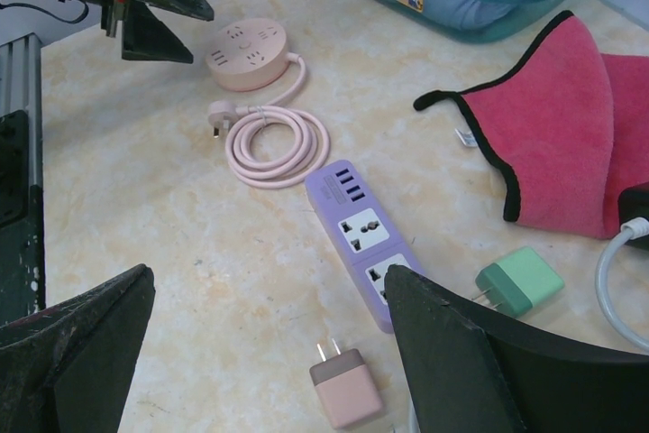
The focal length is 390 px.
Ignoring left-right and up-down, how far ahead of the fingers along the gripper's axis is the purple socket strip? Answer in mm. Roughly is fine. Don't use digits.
one hundred twenty-two millimetres

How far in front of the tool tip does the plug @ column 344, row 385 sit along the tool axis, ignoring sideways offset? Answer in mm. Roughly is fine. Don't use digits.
nine millimetres

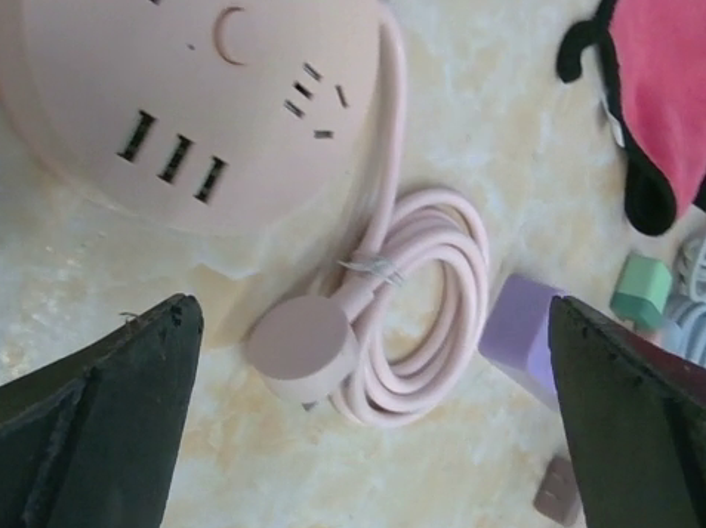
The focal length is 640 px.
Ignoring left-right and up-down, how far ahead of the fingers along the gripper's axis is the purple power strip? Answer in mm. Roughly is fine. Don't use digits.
ninety-six millimetres

